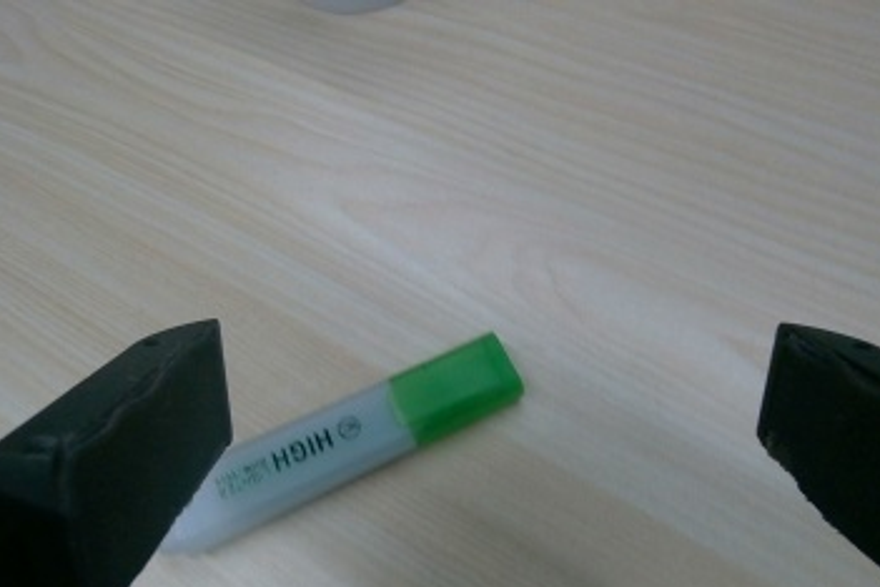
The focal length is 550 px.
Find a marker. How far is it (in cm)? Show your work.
Position in the image: (277, 470)
Edges: (315, 411), (347, 479)
Size in the image = √((347 − 315)² + (479 − 411)²) = 75 px
Physical size ≈ 2.3 cm
Distance = focal length × physical size ÷ size in the image = 550 × 2.3 ÷ 75 = 16.9 cm
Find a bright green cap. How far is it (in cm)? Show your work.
Position in the image: (457, 387)
Edges: (399, 417), (509, 362)
Size in the image = √((509 − 399)² + (417 − 362)²) = 123 px
Physical size ≈ 4.0 cm
Distance = focal length × physical size ÷ size in the image = 550 × 4.0 ÷ 123 = 17.9 cm
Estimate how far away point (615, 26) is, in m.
0.27
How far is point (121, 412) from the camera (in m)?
0.06
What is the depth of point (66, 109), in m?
0.26
